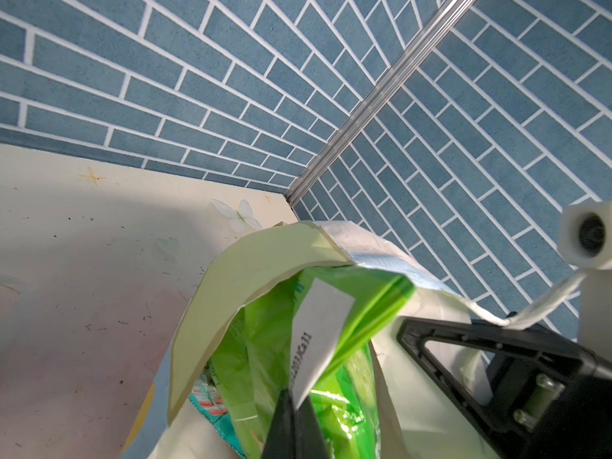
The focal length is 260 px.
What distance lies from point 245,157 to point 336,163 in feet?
0.908

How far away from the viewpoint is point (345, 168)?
72.8cm

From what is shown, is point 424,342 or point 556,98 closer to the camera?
point 424,342

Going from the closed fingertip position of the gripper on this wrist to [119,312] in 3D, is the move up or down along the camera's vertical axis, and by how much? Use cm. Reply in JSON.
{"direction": "down", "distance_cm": 3.0}

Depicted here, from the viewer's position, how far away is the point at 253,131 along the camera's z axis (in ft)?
1.753

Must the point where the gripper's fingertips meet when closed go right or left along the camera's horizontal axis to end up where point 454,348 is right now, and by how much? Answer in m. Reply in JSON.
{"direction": "right", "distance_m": 0.091}

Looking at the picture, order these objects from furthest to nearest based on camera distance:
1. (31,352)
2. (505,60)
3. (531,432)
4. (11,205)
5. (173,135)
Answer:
1. (505,60)
2. (173,135)
3. (11,205)
4. (31,352)
5. (531,432)

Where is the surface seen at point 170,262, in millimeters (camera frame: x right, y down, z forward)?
(-199, 46, 361)

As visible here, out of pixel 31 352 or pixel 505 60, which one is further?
pixel 505 60

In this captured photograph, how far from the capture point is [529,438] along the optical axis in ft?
0.409

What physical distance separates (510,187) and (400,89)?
319 millimetres

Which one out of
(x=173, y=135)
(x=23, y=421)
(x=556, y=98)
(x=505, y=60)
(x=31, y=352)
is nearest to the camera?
(x=23, y=421)

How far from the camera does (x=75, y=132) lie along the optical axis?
34.9cm

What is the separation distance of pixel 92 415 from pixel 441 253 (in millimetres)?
633

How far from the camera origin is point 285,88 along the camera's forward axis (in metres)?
0.504

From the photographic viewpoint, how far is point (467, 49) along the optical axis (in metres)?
0.584

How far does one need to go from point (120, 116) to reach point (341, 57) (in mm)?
401

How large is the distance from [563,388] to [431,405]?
6.1 centimetres

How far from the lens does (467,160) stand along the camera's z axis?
573 millimetres

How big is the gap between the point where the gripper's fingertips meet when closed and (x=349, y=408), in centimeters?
2.3

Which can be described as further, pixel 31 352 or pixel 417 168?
pixel 417 168

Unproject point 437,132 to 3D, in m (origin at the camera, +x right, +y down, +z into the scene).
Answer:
(0.289, -0.197, 0.606)

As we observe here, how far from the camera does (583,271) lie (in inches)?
5.66

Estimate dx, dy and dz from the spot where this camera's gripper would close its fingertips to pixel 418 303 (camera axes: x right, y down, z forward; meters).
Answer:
(0.070, -0.018, 0.060)

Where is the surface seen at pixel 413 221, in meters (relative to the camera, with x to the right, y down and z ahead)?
(0.251, -0.013, 0.626)

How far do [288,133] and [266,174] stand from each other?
0.117 meters

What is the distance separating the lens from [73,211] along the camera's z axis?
30.9cm
